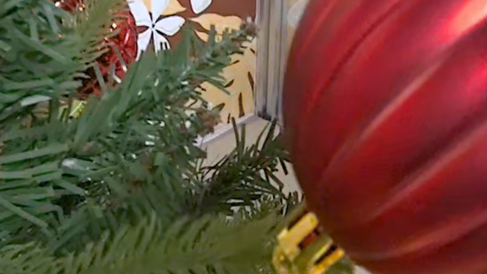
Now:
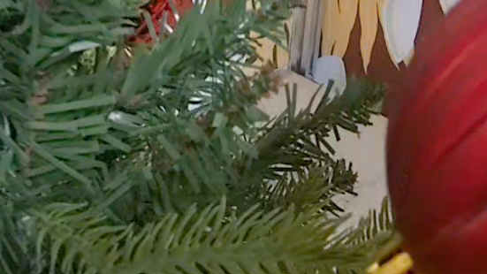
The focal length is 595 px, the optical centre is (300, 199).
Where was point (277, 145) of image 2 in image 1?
[227, 182]
